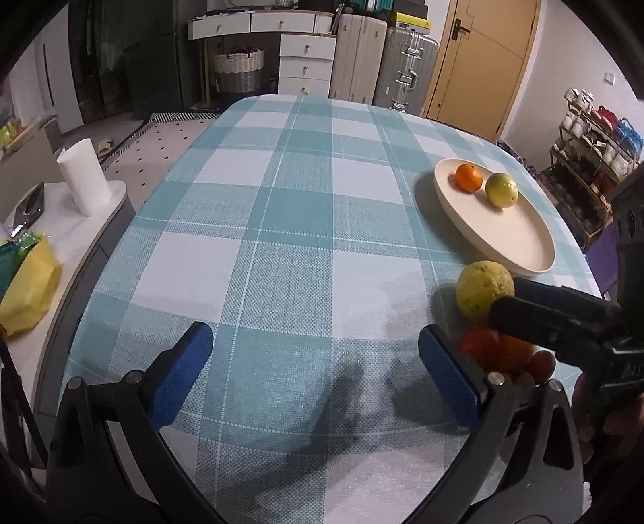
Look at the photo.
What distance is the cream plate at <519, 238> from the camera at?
24.1 centimeters.
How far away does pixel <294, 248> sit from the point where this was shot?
19.6 centimeters.
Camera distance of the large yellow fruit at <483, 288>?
14.1 centimeters.
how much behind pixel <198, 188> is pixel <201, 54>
98.6 centimeters.
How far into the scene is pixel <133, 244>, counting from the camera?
18.0 centimeters.
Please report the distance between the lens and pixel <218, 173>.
25.1 centimeters.
